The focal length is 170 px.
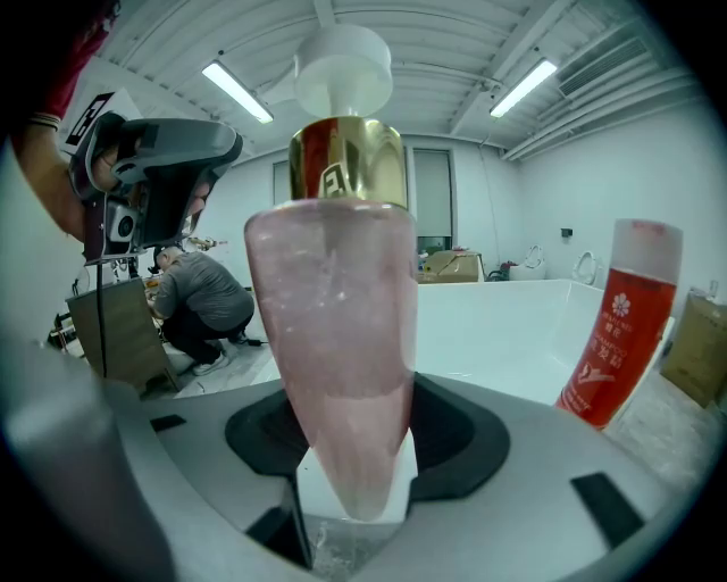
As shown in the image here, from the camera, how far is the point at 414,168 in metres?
2.736

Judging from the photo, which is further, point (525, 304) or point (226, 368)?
point (226, 368)

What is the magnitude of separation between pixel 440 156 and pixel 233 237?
183.15 inches

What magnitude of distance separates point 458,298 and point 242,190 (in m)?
4.326

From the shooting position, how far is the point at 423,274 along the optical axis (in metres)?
1.713

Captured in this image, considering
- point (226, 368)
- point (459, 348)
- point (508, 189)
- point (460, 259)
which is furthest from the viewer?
point (508, 189)

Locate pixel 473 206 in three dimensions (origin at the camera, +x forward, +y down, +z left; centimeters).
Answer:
(278.5, -158.8, -206.7)

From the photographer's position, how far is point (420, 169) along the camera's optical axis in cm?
284.5

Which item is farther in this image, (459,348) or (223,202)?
(223,202)

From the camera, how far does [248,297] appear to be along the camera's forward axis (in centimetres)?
121.3

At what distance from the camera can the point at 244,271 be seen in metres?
3.294

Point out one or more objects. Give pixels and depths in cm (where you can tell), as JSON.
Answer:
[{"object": "translucent pink bottle", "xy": [340, 330], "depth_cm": 5.7}, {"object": "glossy white bathtub", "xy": [500, 324], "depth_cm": 66.7}, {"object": "white cap", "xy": [650, 248]}]

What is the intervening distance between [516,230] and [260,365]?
4566mm

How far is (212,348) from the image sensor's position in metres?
1.015

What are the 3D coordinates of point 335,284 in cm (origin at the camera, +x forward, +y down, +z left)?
(5.6, -0.1, 1.0)

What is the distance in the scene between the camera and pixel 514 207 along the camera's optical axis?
2.647 metres

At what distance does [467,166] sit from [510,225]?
1.460 meters

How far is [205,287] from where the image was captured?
892 mm
